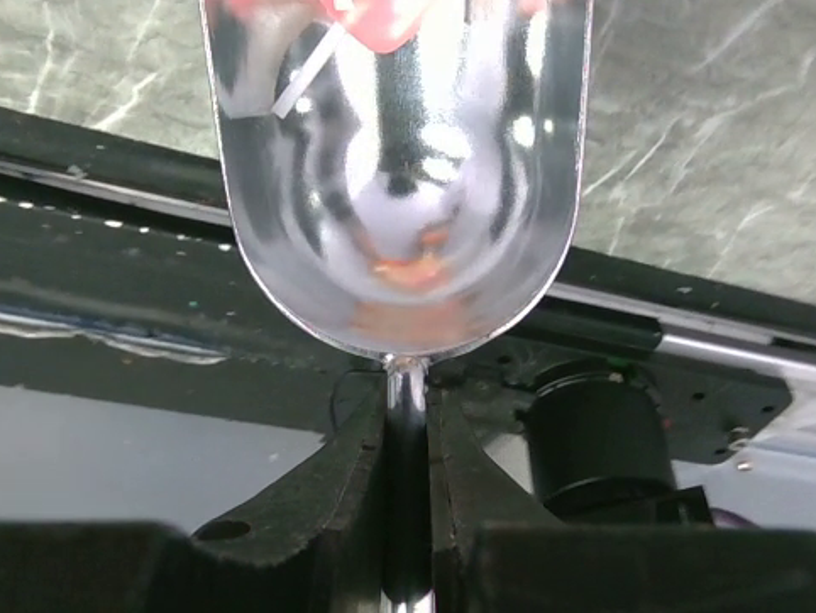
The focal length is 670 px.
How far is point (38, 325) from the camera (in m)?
0.29
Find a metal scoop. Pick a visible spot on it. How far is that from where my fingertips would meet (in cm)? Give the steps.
Where the fingertips would meet: pixel (410, 408), depth ≈ 14.9 cm
Metal scoop: pixel (396, 61), depth ≈ 11.5 cm
Ahead = object depth − fingertip depth = 11.5 − 14.9 = -3.4 cm
Right of the fingertips ≈ -0.1 cm
Down from the fingertips ≈ -6.4 cm
Straight-line distance = √(ahead² + right² + down²) = √((-3.4)² + (-0.1)² + (-6.4)²) = 7.2 cm
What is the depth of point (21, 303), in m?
0.28
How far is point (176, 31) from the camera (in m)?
0.20
